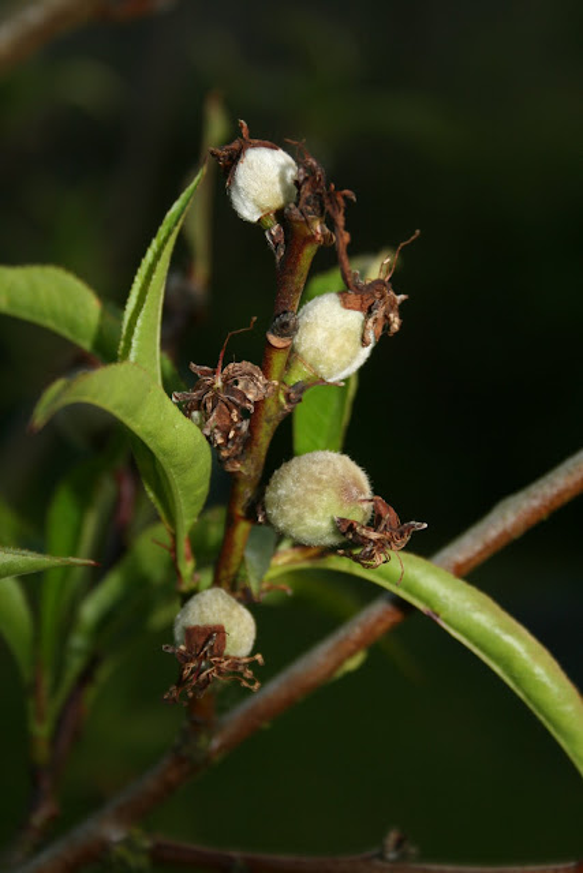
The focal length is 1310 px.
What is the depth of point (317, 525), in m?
0.162
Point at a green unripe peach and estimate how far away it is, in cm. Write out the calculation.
Pixel: (317, 497)
Edges: (266, 512), (369, 482)
Apparent span = sqrt((369 - 266)^2 + (512 - 482)^2) = 107 px
Actual span: about 1.3 cm
Distance = focal length * actual span / apparent span = 1310 * 1.3 / 107 = 15.9 cm
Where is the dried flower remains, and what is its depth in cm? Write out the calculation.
Pixel: (225, 403)
Edges: (223, 465), (232, 330)
Apparent span = sqrt((232 - 223)^2 + (465 - 330)^2) = 135 px
Actual span: about 1.6 cm
Distance = focal length * actual span / apparent span = 1310 * 1.6 / 135 = 15.5 cm
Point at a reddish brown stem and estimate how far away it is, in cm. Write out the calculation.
Pixel: (269, 405)
Edges: (225, 585), (305, 223)
Apparent span = sqrt((305 - 225)^2 + (585 - 223)^2) = 371 px
Actual span: about 4.6 cm
Distance = focal length * actual span / apparent span = 1310 * 4.6 / 371 = 16.2 cm
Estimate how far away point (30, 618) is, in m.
0.225
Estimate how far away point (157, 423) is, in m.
0.156
